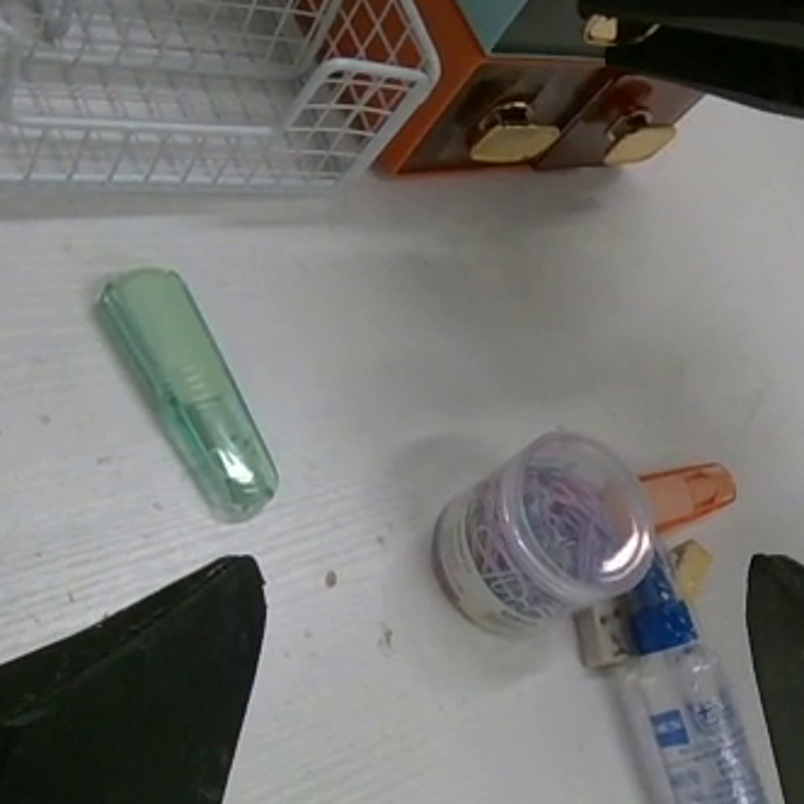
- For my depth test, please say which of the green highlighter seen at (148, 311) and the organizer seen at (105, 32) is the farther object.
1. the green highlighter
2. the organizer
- 2. the organizer
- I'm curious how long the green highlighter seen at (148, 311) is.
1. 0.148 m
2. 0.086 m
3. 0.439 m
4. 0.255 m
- 2. 0.086 m
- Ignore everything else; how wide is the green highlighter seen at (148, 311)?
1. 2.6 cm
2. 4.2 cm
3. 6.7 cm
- 1. 2.6 cm
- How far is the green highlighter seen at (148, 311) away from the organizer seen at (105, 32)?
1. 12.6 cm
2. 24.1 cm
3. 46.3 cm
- 1. 12.6 cm
